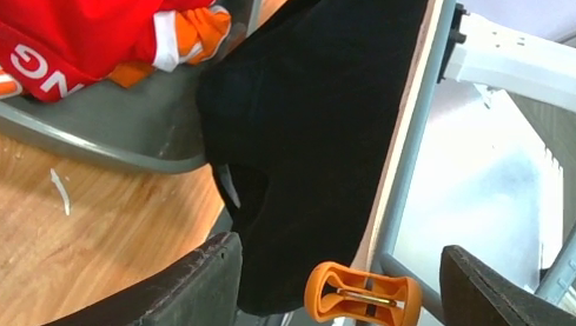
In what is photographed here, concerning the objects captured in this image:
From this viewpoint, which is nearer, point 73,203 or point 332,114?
point 332,114

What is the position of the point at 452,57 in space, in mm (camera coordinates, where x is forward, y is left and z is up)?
(528, -175, 112)

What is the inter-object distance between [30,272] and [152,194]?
10.4cm

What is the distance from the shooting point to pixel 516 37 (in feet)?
1.710

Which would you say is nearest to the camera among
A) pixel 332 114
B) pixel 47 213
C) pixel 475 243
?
pixel 332 114

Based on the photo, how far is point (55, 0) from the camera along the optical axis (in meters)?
0.322

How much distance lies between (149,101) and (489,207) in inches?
22.42

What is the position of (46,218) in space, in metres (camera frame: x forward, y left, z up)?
(0.360, 0.162, -0.038)

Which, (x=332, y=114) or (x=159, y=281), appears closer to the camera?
(x=159, y=281)

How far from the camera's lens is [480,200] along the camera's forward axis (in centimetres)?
77.0

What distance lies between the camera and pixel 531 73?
514 mm

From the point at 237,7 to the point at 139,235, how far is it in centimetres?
22.5

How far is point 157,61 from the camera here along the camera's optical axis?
0.403 meters

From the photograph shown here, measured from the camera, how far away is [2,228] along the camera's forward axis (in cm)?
34.1

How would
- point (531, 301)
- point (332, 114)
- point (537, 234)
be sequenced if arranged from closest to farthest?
1. point (531, 301)
2. point (332, 114)
3. point (537, 234)

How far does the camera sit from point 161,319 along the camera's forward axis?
85mm

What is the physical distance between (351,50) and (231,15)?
182 millimetres

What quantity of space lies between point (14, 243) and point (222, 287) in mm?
273

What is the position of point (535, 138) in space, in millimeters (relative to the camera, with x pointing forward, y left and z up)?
(1003, -510, 51)

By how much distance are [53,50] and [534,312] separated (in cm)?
33.1

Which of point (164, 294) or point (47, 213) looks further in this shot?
point (47, 213)

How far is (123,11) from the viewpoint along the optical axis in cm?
33.6

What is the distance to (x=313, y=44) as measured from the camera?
352 mm
